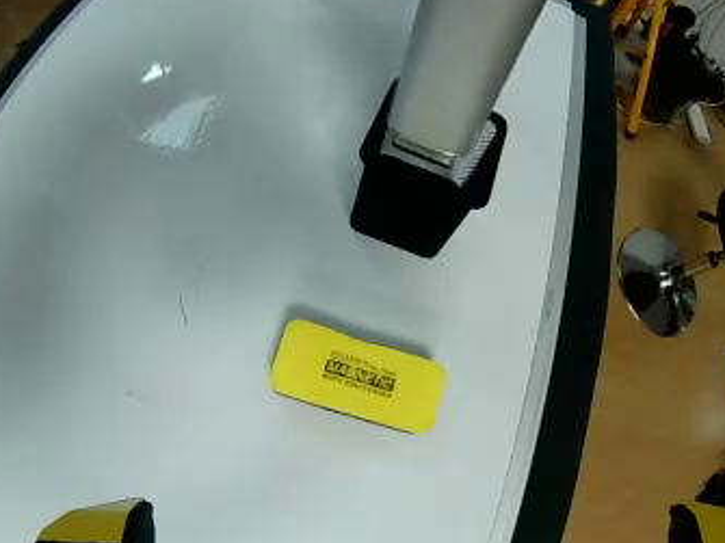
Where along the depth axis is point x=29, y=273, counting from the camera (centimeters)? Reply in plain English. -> Point x=29, y=273 is at a depth of 30.0 cm.
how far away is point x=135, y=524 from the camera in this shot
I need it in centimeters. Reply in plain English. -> From the viewpoint of this photo, point x=135, y=524 is 7.3 cm away.
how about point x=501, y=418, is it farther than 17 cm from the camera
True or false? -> True
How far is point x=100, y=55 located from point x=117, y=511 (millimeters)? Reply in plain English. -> As the crow flies, point x=100, y=55 to point x=117, y=511 is 464 mm.
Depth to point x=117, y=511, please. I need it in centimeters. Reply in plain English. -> Looking through the camera, point x=117, y=511 is about 7.5 cm away.
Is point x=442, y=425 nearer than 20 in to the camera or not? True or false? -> True
